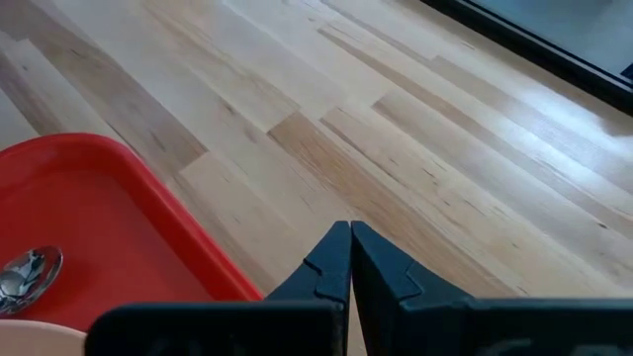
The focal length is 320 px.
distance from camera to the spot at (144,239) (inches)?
8.6 in

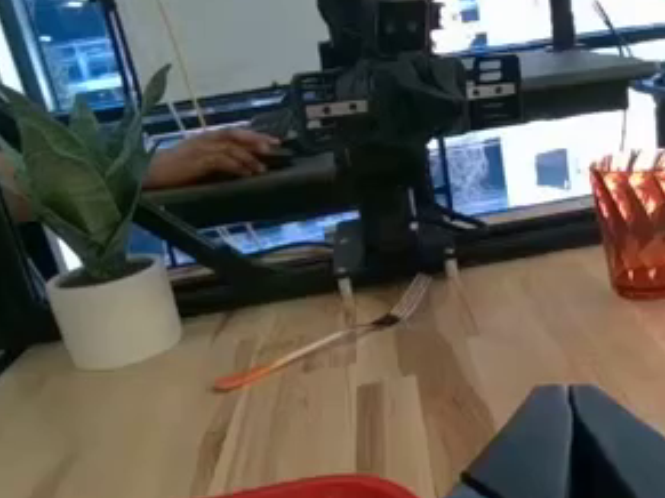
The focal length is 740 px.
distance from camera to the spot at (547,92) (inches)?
42.3 in

